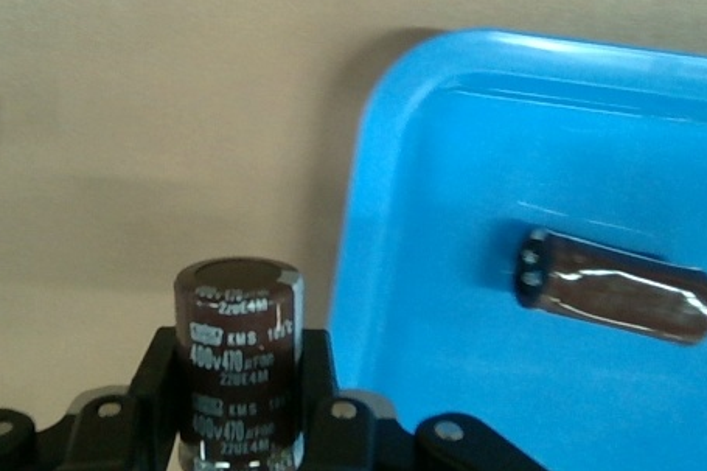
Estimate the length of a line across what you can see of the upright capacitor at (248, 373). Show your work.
Physical size: about 2.6 cm
Opposite edges: (185, 373), (299, 373)
Apparent size = 299 - 185 = 114 px
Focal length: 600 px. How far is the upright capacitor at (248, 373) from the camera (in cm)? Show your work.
Depth = focal length * physical size / apparent size = 600 * 2.6 / 114 = 13.7 cm
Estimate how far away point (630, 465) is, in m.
0.26
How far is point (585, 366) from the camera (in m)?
0.24
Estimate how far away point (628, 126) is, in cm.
21.9
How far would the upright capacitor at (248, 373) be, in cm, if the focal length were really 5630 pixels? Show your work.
Depth = focal length * physical size / apparent size = 5630 * 2.6 / 114 = 128.4 cm
